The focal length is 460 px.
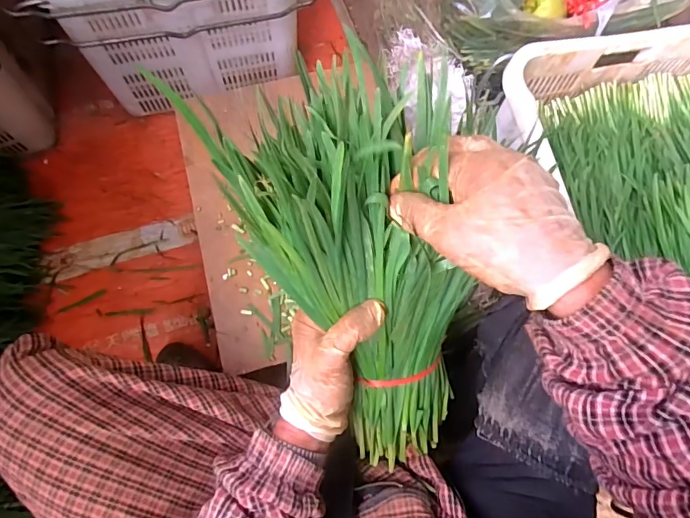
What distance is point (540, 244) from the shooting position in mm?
249

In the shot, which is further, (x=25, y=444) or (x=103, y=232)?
(x=103, y=232)

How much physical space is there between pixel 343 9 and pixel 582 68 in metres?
0.535

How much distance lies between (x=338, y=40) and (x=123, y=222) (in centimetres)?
57.7

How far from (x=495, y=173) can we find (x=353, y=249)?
0.346ft

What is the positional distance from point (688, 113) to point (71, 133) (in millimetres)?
1030

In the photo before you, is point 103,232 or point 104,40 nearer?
point 104,40

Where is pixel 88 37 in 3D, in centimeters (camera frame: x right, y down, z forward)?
(-38.5, -33.2, 69.7)

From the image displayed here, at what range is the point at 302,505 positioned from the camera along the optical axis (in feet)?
1.113

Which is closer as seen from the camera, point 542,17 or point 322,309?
point 322,309

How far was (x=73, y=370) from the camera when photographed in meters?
0.386

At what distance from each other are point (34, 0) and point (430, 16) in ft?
1.873

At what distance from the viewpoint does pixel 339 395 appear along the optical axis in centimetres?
35.6

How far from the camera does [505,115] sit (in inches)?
26.96

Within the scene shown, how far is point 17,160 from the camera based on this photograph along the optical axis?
2.503ft

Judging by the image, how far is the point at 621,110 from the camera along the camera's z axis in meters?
0.716

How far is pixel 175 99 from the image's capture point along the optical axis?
0.244 meters

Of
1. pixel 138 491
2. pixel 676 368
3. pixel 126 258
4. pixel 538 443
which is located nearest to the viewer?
pixel 676 368

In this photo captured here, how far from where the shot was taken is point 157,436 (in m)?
0.413

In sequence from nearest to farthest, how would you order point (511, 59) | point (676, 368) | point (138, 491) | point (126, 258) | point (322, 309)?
point (676, 368) < point (322, 309) < point (138, 491) < point (511, 59) < point (126, 258)

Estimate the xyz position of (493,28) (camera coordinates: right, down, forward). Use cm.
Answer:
(23.1, -35.8, 72.0)

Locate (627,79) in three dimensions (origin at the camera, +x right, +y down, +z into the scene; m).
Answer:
(0.452, -0.287, 0.742)

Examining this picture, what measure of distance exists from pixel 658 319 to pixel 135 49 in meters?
0.795
